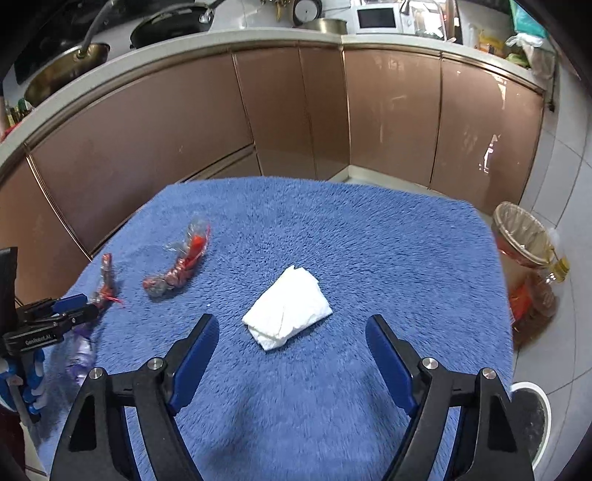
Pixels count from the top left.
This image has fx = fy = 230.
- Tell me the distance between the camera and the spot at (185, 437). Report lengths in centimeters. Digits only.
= 12.0
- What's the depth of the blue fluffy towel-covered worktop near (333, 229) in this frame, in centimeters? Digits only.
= 24.7
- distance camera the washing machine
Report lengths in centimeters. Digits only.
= not in this picture
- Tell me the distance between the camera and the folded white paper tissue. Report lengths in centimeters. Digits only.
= 17.3
